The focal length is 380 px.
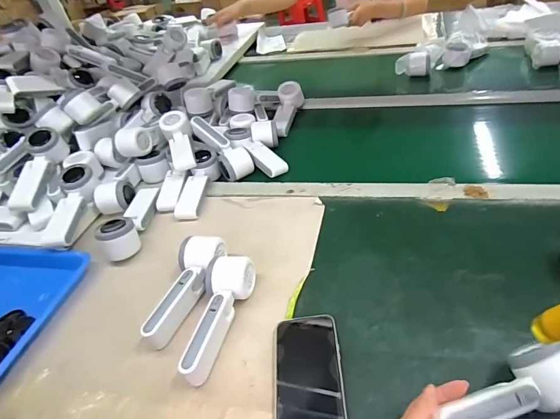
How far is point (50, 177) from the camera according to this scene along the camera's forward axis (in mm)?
763

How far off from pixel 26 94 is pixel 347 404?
0.94m

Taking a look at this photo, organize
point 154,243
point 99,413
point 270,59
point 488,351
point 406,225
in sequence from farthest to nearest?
point 270,59 > point 154,243 > point 406,225 > point 99,413 > point 488,351

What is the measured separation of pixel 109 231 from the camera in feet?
2.12

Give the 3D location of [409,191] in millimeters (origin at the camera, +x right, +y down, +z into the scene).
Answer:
(226, -32, 641)

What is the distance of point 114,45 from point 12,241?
2.204 feet

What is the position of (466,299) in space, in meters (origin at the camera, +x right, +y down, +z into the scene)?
(0.243, 0.117, 0.476)

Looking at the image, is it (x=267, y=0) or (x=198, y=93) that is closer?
(x=198, y=93)

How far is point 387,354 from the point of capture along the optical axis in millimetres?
451

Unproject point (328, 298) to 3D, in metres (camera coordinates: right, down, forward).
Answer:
(0.069, 0.123, 0.530)

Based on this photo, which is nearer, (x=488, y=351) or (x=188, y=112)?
(x=488, y=351)

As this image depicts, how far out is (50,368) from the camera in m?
0.54

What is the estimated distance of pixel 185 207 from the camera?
0.71 meters

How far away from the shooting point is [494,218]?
21.90 inches

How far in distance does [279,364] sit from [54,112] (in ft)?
2.23

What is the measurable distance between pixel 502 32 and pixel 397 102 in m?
0.46

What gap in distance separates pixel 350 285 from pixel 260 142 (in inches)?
15.36

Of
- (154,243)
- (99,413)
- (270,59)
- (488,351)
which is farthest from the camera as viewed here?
(270,59)

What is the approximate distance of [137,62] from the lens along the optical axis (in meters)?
1.11

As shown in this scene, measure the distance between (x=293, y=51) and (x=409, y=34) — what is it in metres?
0.41

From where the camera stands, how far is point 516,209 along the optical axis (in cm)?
55.7

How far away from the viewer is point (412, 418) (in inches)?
13.17
